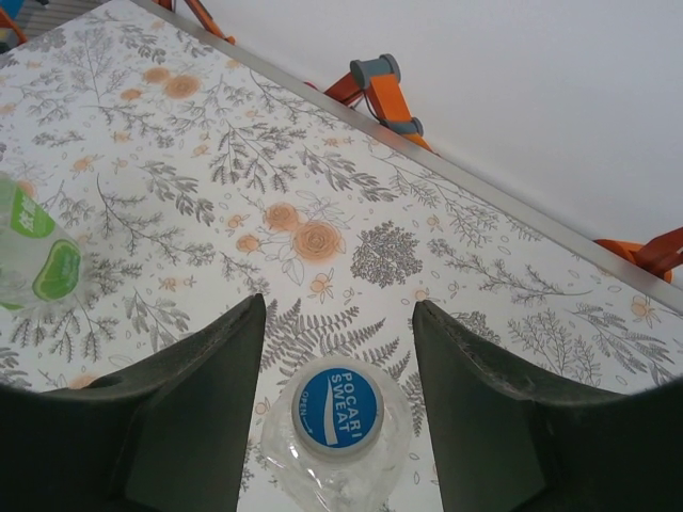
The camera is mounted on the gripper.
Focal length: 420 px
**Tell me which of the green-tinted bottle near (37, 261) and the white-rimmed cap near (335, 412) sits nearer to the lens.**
Comparing the green-tinted bottle near (37, 261) and the white-rimmed cap near (335, 412), the smaller distance from the camera belongs to the white-rimmed cap.

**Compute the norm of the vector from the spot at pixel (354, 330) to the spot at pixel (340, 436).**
The spot at pixel (354, 330) and the spot at pixel (340, 436) sit about 188 mm from each other.

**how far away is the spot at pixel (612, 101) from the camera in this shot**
From where the picture was taken, the spot at pixel (612, 101) is about 289 mm away.

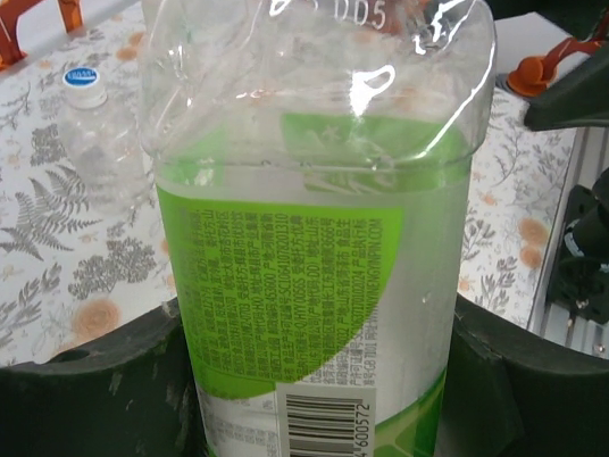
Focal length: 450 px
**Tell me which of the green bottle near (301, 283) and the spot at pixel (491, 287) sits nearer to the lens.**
Comparing the green bottle near (301, 283) and the spot at pixel (491, 287), the smaller distance from the camera belongs to the green bottle near (301, 283).

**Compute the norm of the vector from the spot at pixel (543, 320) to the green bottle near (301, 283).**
The spot at pixel (543, 320) and the green bottle near (301, 283) sit about 507 mm from each other.

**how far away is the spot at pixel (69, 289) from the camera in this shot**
From where the picture was taken, the spot at pixel (69, 289) is about 438 mm away.

